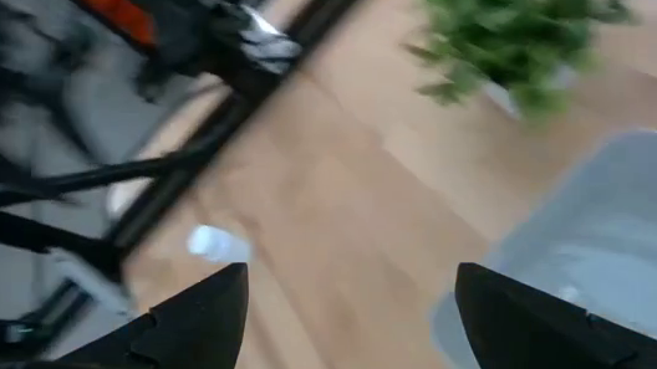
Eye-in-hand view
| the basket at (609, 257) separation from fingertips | 11.4 inches |
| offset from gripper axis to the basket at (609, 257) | right by 8.5 inches and down by 3.3 inches |
